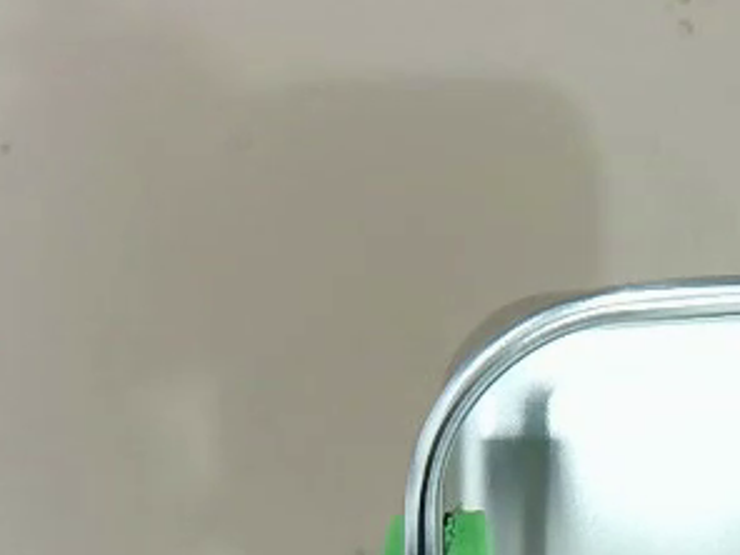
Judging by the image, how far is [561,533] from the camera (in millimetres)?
183

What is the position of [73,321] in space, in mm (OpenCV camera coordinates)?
(-111, 15, 327)

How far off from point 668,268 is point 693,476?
0.163m

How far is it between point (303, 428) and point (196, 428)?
0.041 m

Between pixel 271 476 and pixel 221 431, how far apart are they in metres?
0.026

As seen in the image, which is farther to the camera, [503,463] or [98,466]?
[98,466]

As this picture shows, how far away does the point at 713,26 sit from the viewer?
12.26 inches

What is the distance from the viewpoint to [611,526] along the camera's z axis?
0.183 meters

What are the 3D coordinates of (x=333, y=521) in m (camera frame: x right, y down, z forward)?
(-0.015, 0.095, 0.348)

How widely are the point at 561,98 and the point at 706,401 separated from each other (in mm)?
165

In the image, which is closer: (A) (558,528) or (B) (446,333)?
(A) (558,528)

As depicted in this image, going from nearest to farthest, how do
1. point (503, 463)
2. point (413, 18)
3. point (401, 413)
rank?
point (503, 463), point (413, 18), point (401, 413)

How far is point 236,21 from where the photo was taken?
306 millimetres

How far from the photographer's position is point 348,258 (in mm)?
326

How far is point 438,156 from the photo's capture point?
1.047 ft

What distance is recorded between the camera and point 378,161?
12.55 inches

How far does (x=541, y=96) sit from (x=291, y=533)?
19.3 cm

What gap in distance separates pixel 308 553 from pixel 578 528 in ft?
0.624

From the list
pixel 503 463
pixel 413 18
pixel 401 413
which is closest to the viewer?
pixel 503 463

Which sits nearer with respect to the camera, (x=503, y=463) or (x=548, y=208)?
(x=503, y=463)

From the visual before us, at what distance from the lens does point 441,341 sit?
33.4 centimetres

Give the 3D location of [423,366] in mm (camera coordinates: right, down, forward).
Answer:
(20, 33, 336)

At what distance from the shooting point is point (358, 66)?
1.022 feet
